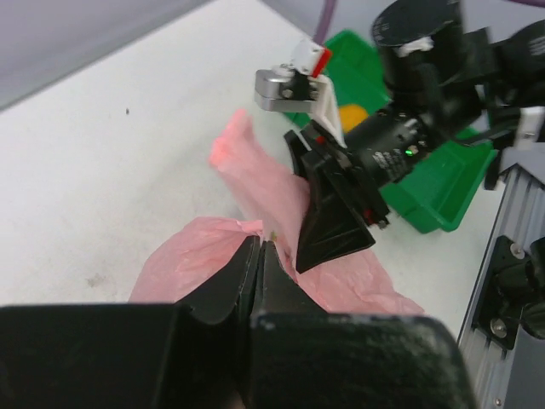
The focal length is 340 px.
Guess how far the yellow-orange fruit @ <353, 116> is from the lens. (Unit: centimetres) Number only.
55.1
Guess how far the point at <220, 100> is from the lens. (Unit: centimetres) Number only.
56.0
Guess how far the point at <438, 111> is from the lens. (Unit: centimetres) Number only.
24.1
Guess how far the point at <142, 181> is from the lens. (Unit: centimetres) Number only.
46.0
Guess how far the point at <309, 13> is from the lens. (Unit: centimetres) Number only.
74.5
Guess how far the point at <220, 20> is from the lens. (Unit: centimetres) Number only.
65.1
